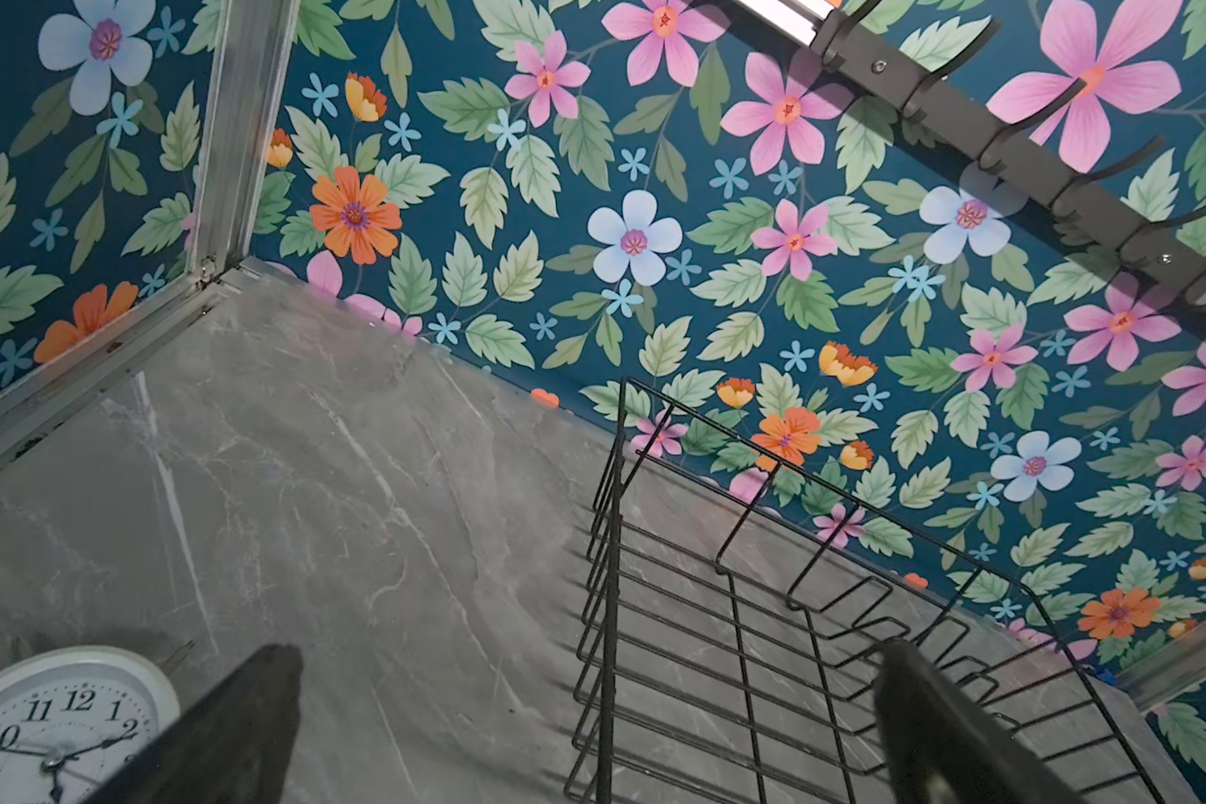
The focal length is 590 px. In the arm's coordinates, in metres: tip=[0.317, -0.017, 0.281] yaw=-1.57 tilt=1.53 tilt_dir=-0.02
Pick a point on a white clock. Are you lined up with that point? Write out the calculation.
White clock: at (38, 750)
Going straight down, the gripper lands: below the image
Offset right in the image ≈ -0.117 m
Offset up in the image ≈ 0.070 m
Image right, in the arm's axes = (cos(yaw), sin(yaw)) = (cos(-1.57), sin(-1.57)) = (0.001, -1.000)
Image up, in the arm's axes = (-sin(yaw), cos(yaw)) = (1.000, 0.001)
Move = offset right × image right + offset up × image up = -0.117 × (0.001, -1.000) + 0.070 × (1.000, 0.001) = (0.070, 0.117) m
Goal = tip + move = (0.317, -0.017) + (0.070, 0.117) = (0.387, 0.100) m
Length of the move = √(0.070² + 0.117²) = 0.136 m
Lined up (within 0.02 m)? 0.136 ≥ 0.02, so no
